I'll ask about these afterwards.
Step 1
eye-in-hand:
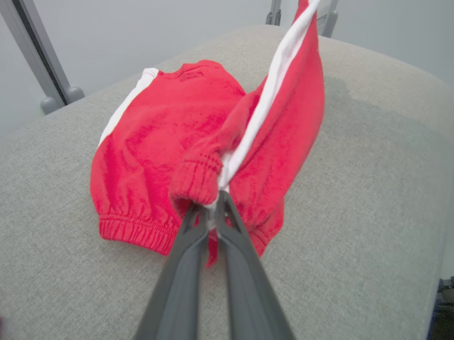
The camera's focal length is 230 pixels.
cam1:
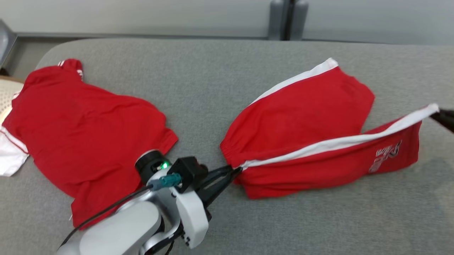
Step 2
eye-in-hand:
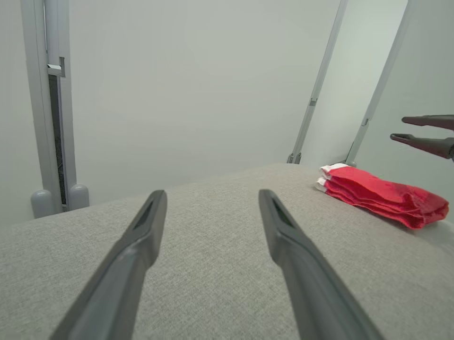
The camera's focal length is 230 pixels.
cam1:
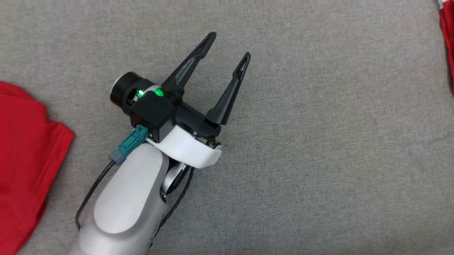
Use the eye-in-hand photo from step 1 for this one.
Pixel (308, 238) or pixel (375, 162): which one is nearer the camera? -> pixel (308, 238)
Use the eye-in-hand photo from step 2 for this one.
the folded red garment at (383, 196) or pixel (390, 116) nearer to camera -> the folded red garment at (383, 196)
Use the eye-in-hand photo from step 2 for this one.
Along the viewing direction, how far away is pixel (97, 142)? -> roughly 50.5 cm
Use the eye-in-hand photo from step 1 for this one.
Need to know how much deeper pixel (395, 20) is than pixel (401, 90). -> roughly 52.1 cm
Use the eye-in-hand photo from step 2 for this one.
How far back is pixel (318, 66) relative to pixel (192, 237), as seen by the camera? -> roughly 82.2 cm
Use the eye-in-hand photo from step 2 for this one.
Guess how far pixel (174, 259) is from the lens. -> roughly 18.5 cm
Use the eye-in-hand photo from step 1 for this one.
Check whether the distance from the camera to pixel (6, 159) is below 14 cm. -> no
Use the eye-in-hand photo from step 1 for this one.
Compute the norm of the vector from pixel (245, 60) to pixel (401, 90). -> roughly 26.0 cm
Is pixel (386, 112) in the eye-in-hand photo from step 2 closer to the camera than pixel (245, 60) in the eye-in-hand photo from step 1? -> no
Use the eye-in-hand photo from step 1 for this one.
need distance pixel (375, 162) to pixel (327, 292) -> roughly 16.7 cm
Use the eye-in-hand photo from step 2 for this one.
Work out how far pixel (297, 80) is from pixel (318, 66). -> roughly 16.6 cm
